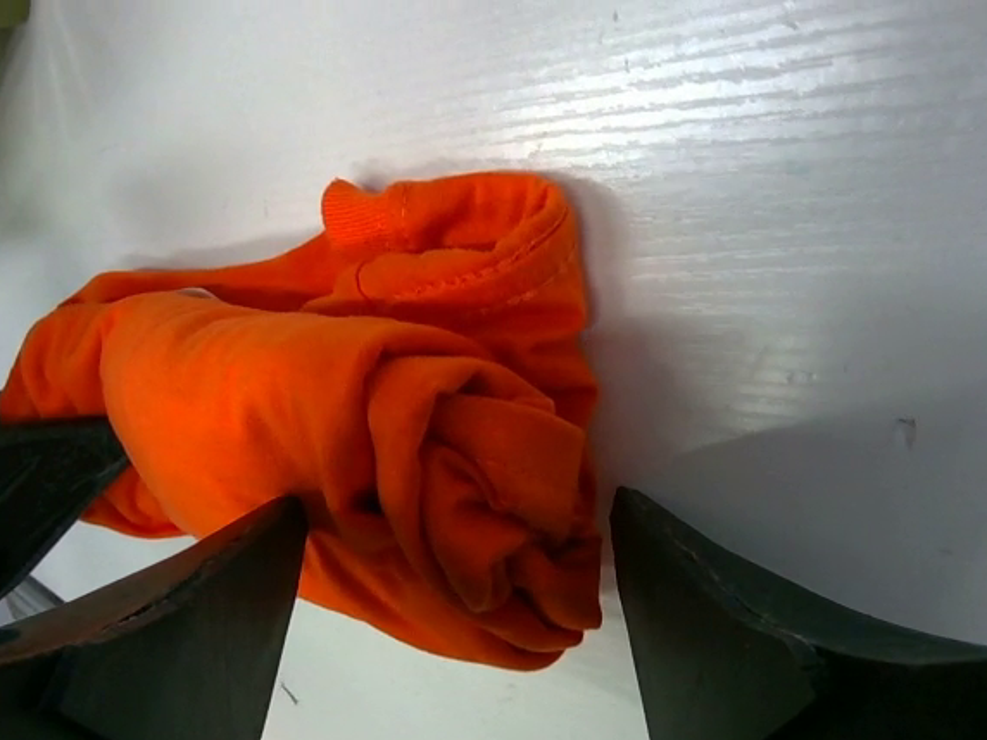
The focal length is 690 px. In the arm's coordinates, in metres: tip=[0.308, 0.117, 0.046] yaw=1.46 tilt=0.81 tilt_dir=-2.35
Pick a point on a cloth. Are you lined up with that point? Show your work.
Cloth: at (387, 371)
Going straight down, the gripper lands at: (457, 507)
Gap right in the picture ~ -0.004 m
Gap up in the picture ~ 0.034 m
Picture right, in the arm's axes = (cos(yaw), sin(yaw)) = (cos(1.46), sin(1.46)) = (0.111, 0.994)
Picture up, in the arm's axes = (-sin(yaw), cos(yaw)) = (-0.994, 0.111)
Move = gap right * picture right + gap up * picture up = -0.004 * (0.111, 0.994) + 0.034 * (-0.994, 0.111) = (-0.034, 0.000) m
New position = tip + move = (0.308, 0.117) + (-0.034, 0.000) = (0.274, 0.117) m
Distance to move = sqrt((-0.034)**2 + 0.000**2) = 0.034 m
Lined up (within 0.02 m)? 0.034 >= 0.02, so no
